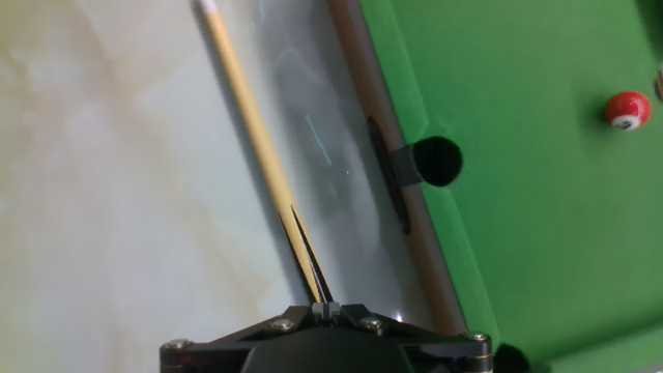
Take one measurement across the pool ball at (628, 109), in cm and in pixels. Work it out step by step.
True span ≈ 2.4 cm
Edge pixels: (628, 91), (628, 130)
Span in pixels = 130 − 91 = 39 px
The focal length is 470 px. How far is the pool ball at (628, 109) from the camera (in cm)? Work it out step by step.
Distance = focal length × true span ÷ span in pixels = 470 × 2.4 ÷ 39 = 28.9 cm
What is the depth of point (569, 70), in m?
0.312
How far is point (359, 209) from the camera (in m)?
0.364
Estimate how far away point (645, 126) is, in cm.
31.3
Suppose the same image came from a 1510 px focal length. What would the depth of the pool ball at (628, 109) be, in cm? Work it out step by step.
Distance = focal length × true span ÷ span in pixels = 1510 × 2.4 ÷ 39 = 92.9 cm
